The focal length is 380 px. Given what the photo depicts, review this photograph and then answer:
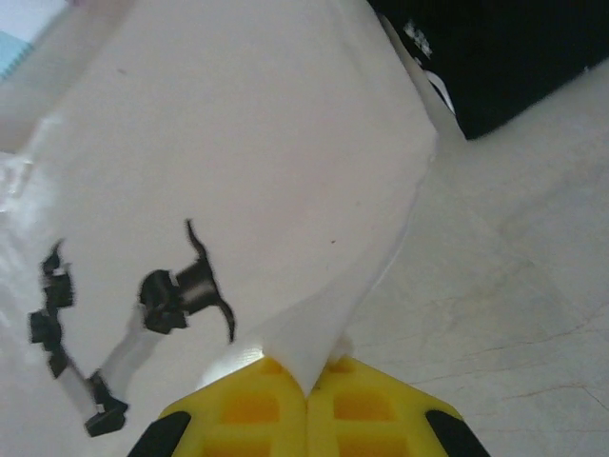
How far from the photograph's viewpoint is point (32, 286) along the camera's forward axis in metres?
0.447

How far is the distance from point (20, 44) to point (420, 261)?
544 millimetres

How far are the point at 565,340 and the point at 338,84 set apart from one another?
20.4 centimetres

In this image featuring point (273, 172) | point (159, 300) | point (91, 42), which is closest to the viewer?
point (273, 172)

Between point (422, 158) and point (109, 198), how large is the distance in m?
0.307

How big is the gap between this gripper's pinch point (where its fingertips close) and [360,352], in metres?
0.162

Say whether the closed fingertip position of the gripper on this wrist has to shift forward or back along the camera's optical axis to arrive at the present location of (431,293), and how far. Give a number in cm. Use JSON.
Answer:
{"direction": "forward", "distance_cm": 13.1}

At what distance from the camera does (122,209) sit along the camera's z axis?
36.8 cm

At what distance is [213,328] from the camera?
0.305m

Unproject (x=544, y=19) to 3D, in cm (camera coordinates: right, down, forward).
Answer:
(11.0, -9.5, 16.7)

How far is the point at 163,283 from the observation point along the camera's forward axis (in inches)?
13.22

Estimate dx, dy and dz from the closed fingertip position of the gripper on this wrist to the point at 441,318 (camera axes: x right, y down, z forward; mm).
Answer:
(82, 17, 127)

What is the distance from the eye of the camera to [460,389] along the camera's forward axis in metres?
0.214

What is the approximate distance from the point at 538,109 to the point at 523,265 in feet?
0.277

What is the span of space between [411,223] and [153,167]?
24.3cm

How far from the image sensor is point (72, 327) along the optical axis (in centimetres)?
40.3

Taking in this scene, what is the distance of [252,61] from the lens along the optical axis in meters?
0.295

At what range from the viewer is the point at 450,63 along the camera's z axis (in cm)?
19.9

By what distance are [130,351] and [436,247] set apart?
0.296m

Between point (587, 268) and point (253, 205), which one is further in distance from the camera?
point (253, 205)

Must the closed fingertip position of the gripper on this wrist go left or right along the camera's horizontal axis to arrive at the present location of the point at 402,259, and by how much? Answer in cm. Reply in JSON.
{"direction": "right", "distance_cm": 6.2}

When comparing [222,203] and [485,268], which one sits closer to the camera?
[485,268]

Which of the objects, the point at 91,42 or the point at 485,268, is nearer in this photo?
the point at 485,268

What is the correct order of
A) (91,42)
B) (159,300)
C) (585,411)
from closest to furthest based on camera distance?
(585,411), (159,300), (91,42)

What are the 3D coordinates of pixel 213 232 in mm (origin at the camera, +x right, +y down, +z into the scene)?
(-71, 2, 309)

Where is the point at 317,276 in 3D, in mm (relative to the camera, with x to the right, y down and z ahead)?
(12, 33, 261)

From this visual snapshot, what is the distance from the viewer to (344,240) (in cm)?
25.2
